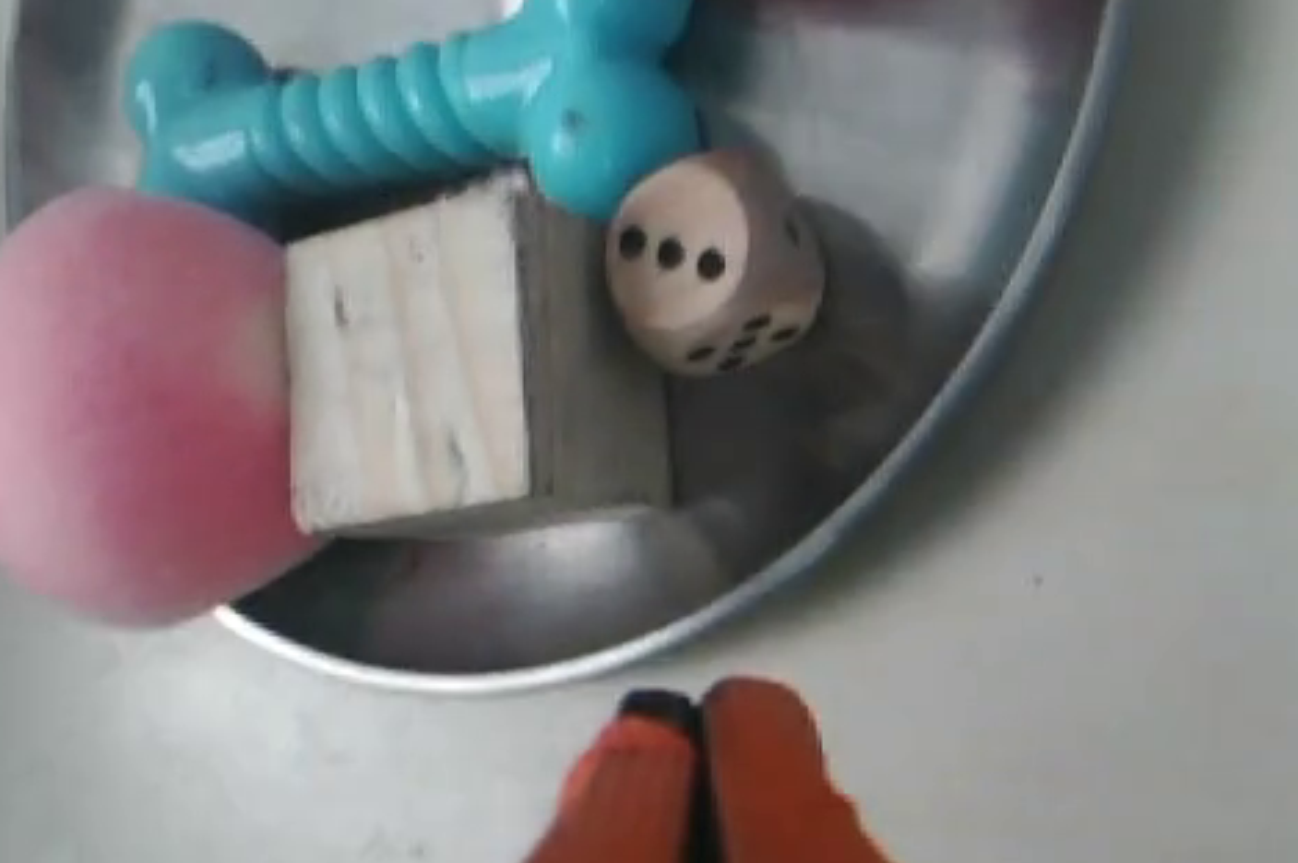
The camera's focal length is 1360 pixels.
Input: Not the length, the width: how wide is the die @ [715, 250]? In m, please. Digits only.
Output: 0.038
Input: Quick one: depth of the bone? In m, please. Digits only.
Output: 0.246
